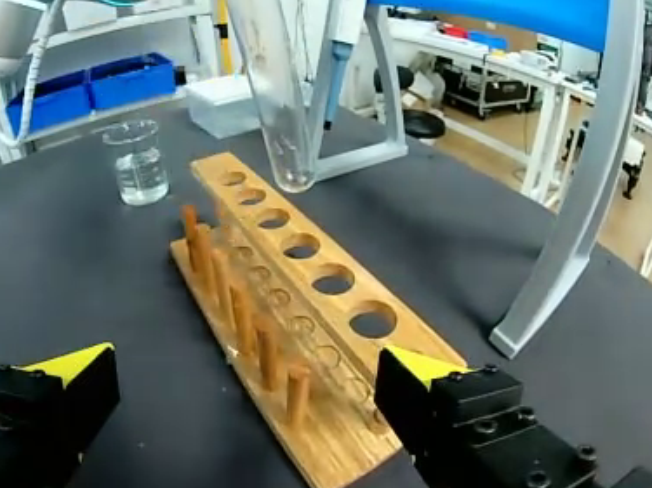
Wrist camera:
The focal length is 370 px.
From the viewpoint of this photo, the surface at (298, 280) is 0.176 m away.
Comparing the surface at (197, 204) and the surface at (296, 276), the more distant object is the surface at (197, 204).
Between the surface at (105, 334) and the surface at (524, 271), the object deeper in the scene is the surface at (524, 271).
